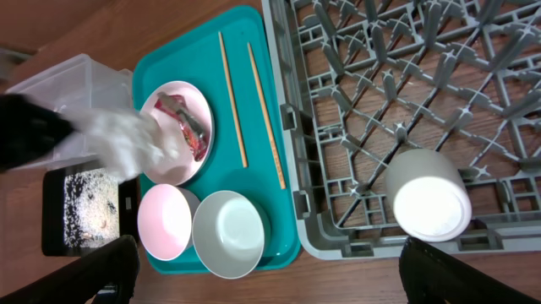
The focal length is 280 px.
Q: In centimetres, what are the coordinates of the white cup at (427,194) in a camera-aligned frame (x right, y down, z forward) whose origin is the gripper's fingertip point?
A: [12.0, -0.2, 11.0]
